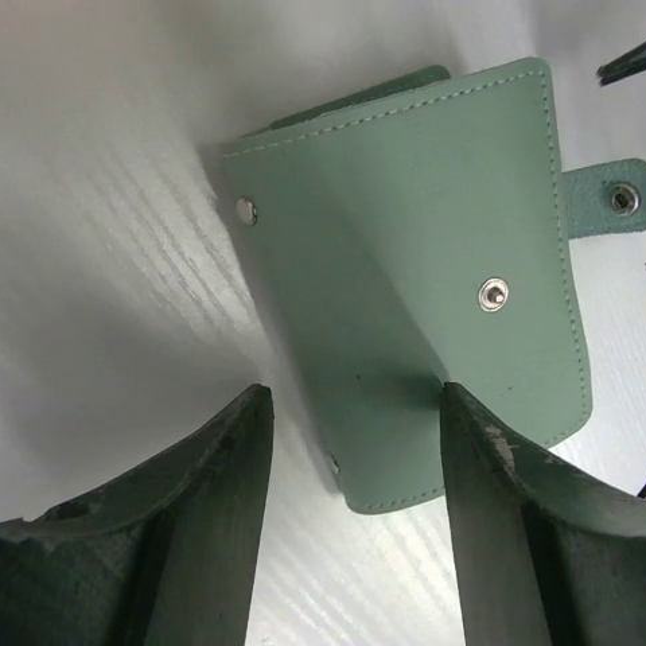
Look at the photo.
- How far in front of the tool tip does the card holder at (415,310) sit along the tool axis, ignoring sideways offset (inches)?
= 0.5
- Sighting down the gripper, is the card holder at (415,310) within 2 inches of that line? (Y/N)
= Y.
